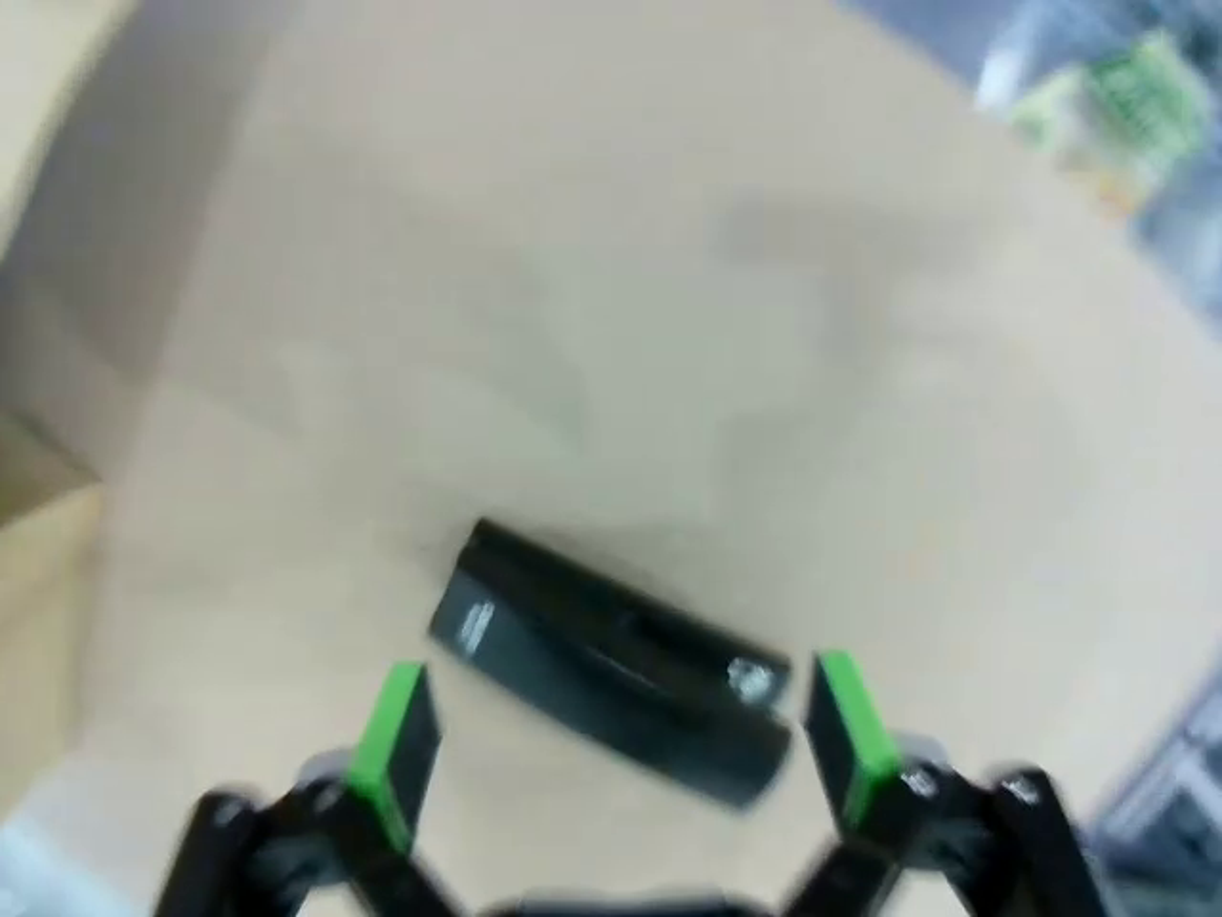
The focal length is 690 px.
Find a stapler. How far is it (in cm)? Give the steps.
Position in the image: (611, 660)
Endpoints: (445, 589), (788, 747)
Apparent size = sqrt((788 - 445)**2 + (747 - 589)**2) = 378 px
Actual size ~ 10.8 cm
Distance = focal length * actual size / apparent size = 690 * 10.8 / 378 = 19.7 cm
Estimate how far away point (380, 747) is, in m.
0.115
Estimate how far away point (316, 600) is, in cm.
23.4
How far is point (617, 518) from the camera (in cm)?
22.1
